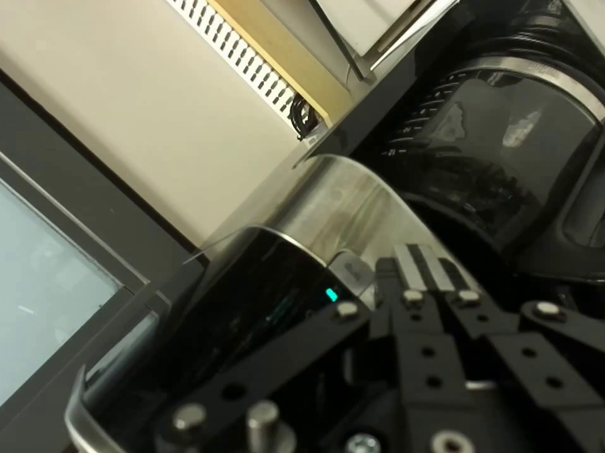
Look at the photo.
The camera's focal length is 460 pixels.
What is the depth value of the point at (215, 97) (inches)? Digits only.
22.4
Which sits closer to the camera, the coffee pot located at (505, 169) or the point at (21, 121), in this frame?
coffee pot located at (505, 169)
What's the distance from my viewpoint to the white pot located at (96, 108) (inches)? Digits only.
No white pot in view.
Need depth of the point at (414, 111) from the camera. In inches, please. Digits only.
12.2
